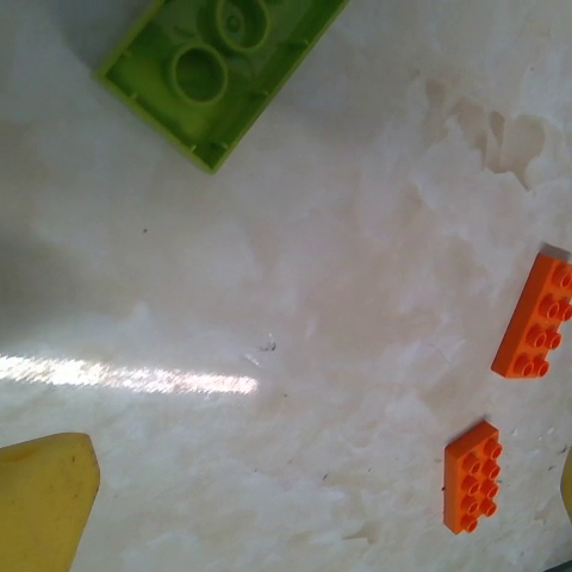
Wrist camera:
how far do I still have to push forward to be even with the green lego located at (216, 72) Roughly 4.7 cm ahead of the tips.
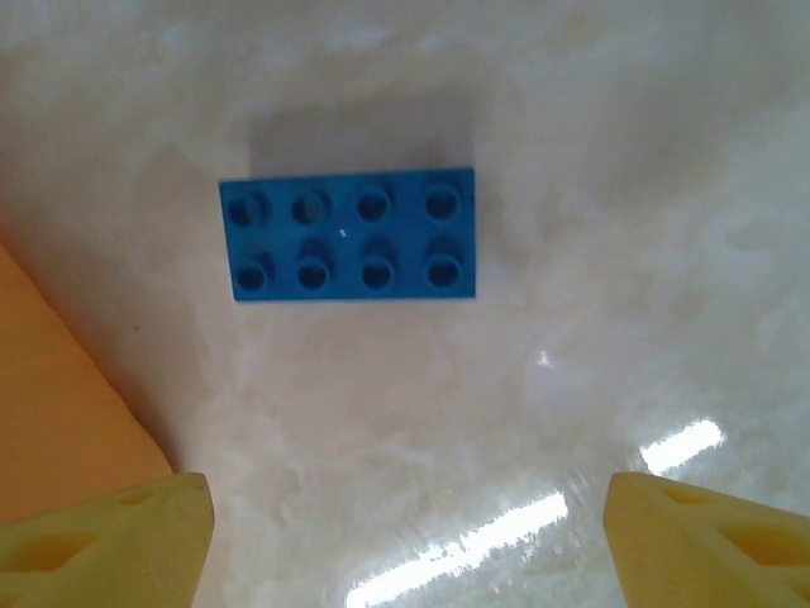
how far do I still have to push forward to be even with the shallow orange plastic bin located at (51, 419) Roughly 3.6 cm ahead of the tips.
